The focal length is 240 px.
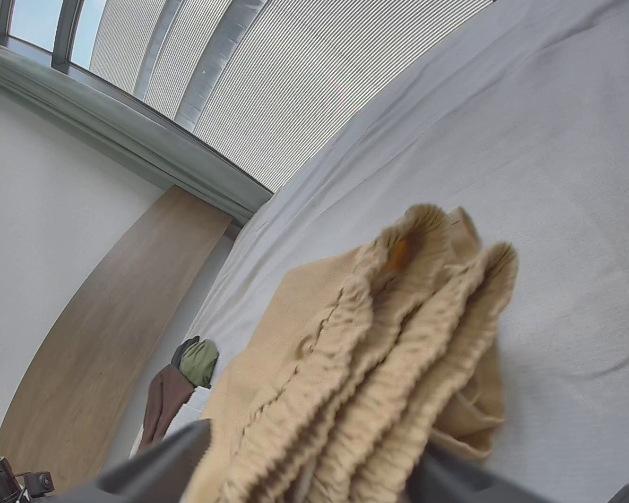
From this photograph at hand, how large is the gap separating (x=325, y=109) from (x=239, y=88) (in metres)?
0.388

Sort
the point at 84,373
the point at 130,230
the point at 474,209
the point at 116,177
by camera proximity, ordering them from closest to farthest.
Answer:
the point at 474,209 < the point at 84,373 < the point at 130,230 < the point at 116,177

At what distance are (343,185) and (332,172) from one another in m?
0.144

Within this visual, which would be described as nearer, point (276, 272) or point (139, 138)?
point (276, 272)

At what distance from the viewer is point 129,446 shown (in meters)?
0.526

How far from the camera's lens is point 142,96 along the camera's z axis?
3.358 feet

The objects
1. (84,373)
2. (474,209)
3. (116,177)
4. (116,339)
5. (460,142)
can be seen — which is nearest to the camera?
(474,209)

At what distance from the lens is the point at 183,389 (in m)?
0.350

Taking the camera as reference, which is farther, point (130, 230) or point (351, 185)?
point (130, 230)

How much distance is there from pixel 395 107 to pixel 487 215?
1.471 feet

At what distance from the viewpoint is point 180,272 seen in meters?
1.002

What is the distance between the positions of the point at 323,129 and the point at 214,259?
79.9cm

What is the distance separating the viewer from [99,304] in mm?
719

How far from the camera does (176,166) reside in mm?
1126

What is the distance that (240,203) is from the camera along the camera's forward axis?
4.124 feet

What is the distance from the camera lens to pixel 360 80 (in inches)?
35.45

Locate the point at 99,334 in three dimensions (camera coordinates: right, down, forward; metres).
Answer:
(-0.789, 0.274, 0.668)

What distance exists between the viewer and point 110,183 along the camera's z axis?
41.30 inches

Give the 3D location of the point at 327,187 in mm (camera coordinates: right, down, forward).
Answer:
(26, -125, 480)

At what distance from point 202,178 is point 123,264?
0.562 meters

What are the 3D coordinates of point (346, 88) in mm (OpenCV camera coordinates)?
(138, -669, 930)

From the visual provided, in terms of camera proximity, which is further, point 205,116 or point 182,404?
point 205,116

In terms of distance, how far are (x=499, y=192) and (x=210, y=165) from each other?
1.229 metres
